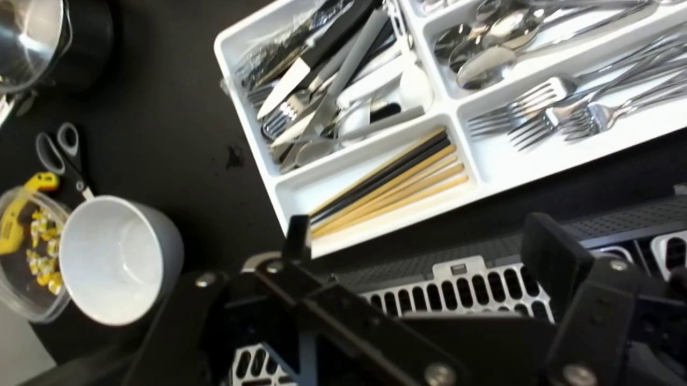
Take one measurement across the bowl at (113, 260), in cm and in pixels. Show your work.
Physical size: about 16.4 cm
Opposite edges: (99, 323), (137, 202)
Apparent size = sqrt((137 - 99)^2 + (323 - 202)^2) = 127 px
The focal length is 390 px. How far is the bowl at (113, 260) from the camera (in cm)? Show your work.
Depth = focal length * physical size / apparent size = 390 * 16.4 / 127 = 50.4 cm
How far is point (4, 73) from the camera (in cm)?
53.3
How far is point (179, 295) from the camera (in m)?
0.102
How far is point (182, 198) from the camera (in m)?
0.544
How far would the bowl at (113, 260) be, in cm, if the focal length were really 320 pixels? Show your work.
Depth = focal length * physical size / apparent size = 320 * 16.4 / 127 = 41.3 cm
